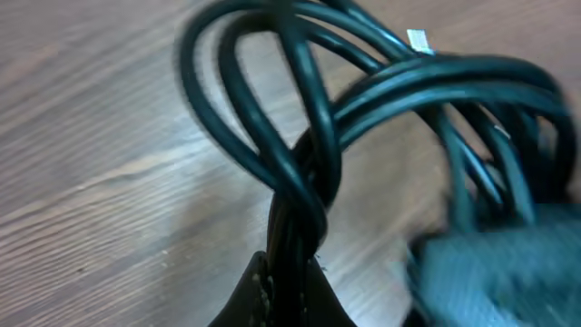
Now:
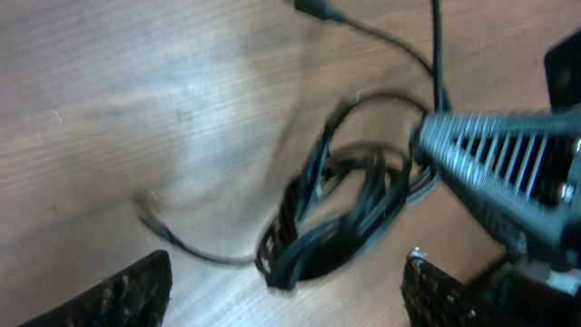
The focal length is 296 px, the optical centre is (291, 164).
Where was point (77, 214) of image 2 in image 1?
[100, 275]
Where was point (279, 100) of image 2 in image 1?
hidden
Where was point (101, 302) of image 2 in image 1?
on the gripper
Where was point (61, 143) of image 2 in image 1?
[86, 212]
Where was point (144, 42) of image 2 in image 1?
[152, 115]
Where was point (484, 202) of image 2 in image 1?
moved
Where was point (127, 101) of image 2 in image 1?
[139, 169]
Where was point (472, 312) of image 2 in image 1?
on the gripper
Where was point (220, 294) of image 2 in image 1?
out of view
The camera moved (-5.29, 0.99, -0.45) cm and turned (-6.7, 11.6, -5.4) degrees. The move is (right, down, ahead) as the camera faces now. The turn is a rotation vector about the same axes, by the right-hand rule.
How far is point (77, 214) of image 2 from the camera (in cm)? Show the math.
Same point in image 1: (100, 275)
Lens distortion: small
Without the rotation = (100, 275) rotated by (6.7, -11.6, 5.4) degrees = (1, 229)
Shift in x = 1 − 77 = -76 px
Pixels from centre = 1 − 291 = -290 px
Depth = (focal length × move right − pixels from centre × move ahead) ÷ shift = (296 × (-5.29) − (-290) × (-0.45)) ÷ (-76) = (-1565.84 − 130.5) ÷ (-76) = -1696.34 ÷ (-76) = 22.3 cm
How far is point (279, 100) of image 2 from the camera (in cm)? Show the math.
Same point in image 1: hidden, so can't triangulate
Depth ≈ 28.0 cm
